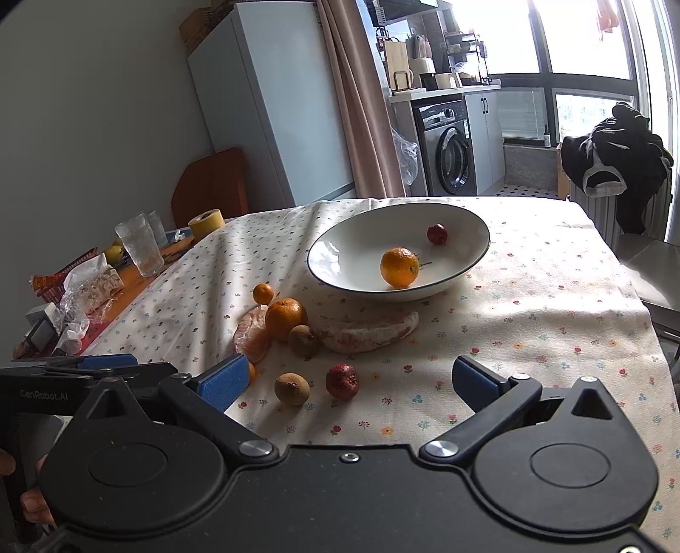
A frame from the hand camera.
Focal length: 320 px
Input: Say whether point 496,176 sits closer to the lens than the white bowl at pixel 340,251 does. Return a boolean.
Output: false
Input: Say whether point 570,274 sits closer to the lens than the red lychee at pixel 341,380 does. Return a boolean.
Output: false
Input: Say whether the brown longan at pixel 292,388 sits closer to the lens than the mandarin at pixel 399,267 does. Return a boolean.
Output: true
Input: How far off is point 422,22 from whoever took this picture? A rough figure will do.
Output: Approximately 209 centimetres.
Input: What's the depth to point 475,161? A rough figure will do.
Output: Depth: 202 centimetres.
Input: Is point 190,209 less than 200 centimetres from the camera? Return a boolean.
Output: true
